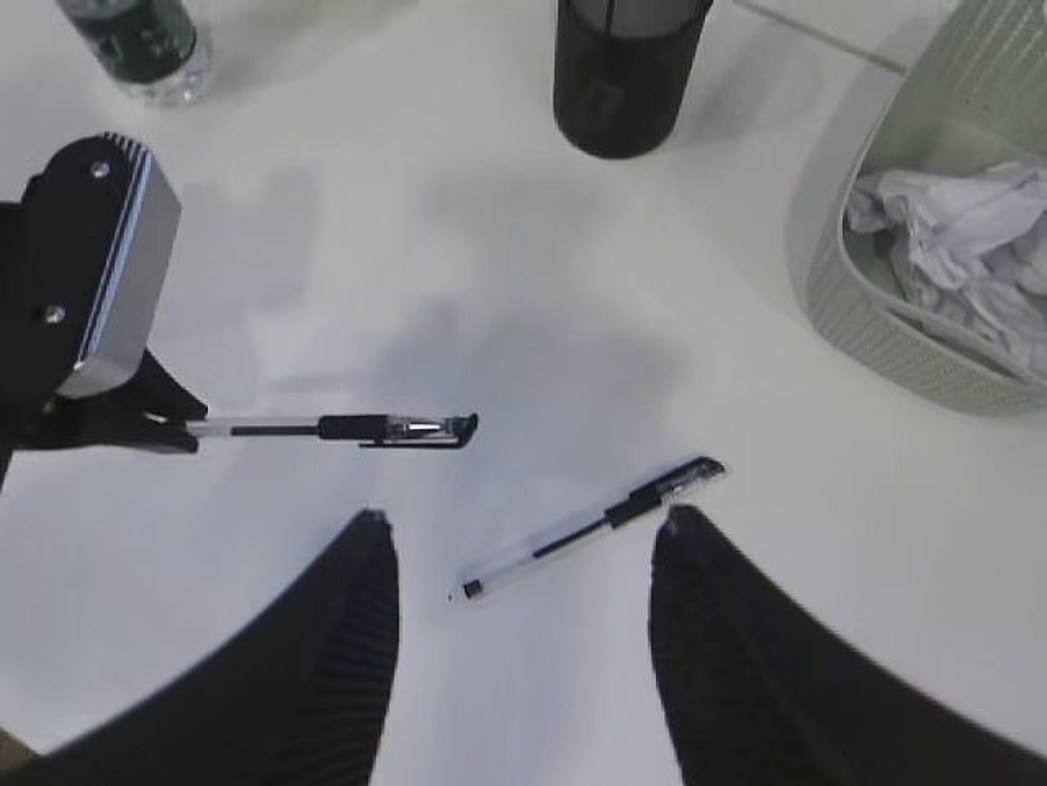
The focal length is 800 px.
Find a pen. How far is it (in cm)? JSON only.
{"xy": [651, 495], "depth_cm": 42.5}
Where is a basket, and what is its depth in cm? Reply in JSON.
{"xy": [969, 110], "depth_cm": 49.3}
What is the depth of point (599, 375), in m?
0.454
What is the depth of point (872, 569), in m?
0.417
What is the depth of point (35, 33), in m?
0.539
